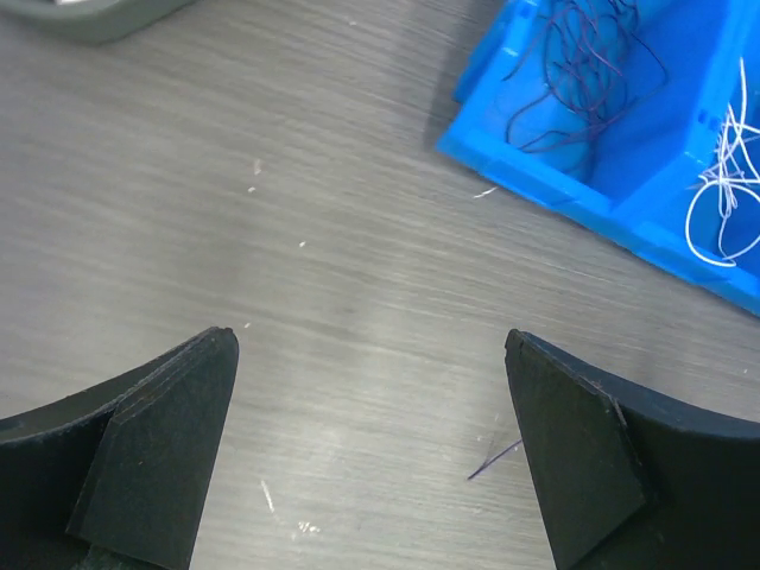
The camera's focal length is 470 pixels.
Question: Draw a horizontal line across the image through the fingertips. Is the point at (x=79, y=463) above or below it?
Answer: below

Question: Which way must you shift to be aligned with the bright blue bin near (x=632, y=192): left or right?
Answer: right

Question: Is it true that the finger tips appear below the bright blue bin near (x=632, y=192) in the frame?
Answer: yes

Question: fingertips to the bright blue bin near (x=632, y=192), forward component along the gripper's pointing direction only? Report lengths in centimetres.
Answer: 18.4

